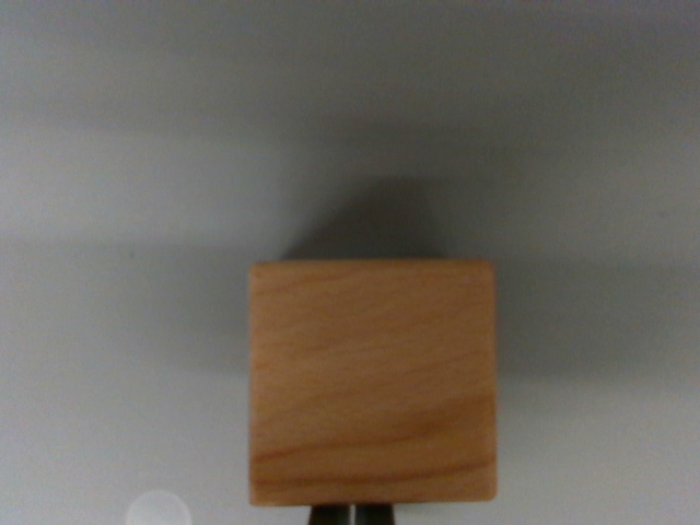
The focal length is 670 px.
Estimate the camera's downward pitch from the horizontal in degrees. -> around 87 degrees
